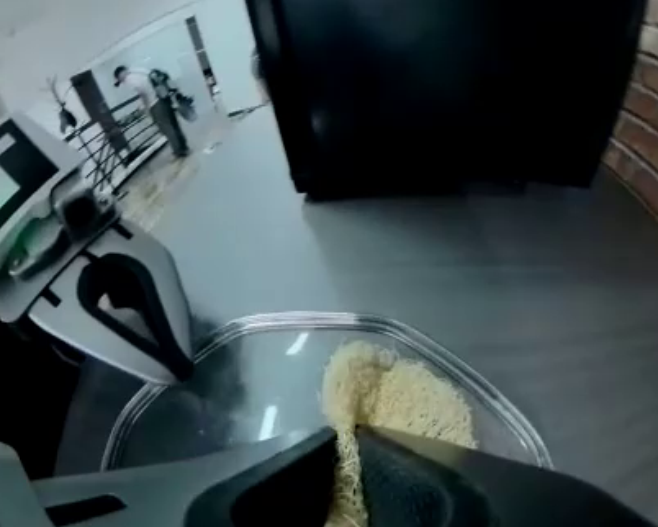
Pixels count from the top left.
Which sits in front relative to the camera, the surface at 477,398 or the surface at 225,408?
A: the surface at 477,398
B: the surface at 225,408
A: the surface at 477,398
Can you tell if the surface at 527,434 is more than 0.2 metres away from the camera?
A: Yes
B: No
B: No
What's the depth of the surface at 554,400 in this frame?
A: 0.11 metres
B: 0.24 metres
A: 0.11 metres
Say whether the surface at 256,146 sits closer to the lens than the surface at 496,280 does.
A: No
B: Yes
A: No
How far off is the surface at 238,254 from whoever took this picture?
A: 0.46 metres
B: 0.26 metres
B: 0.26 metres
Give an estimate of the distance between the surface at 554,400 and the surface at 477,398.
A: 0.06 metres
B: 0.11 metres
A: 0.06 metres
